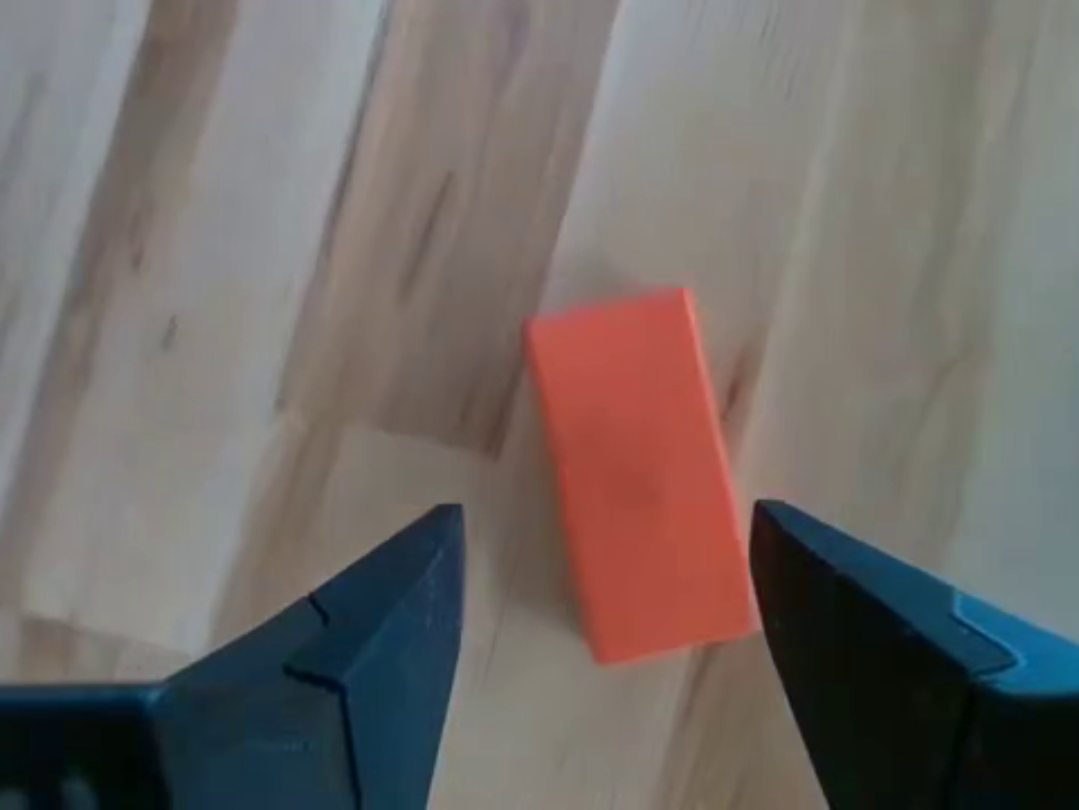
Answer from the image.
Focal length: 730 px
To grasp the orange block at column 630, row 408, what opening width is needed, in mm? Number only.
29
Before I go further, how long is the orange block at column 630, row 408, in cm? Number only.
6.0
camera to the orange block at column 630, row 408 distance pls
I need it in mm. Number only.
125
